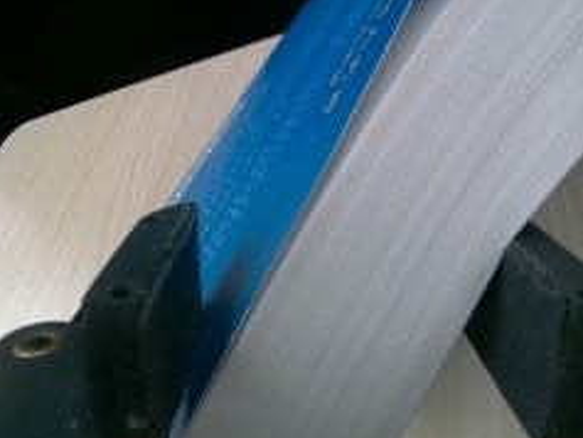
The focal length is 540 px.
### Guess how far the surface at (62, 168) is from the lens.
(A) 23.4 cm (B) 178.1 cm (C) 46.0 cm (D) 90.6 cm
C

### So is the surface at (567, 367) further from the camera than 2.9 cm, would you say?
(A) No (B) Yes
B

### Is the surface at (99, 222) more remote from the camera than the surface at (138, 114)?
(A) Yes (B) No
B

